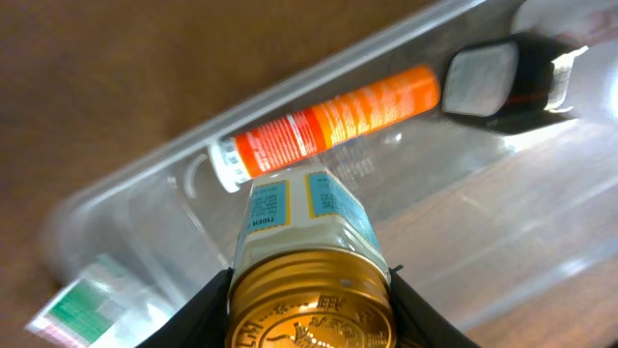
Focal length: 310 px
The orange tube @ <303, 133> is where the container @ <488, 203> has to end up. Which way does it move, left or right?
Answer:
left
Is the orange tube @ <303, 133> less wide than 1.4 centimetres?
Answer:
no
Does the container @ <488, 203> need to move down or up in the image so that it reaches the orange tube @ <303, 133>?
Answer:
up
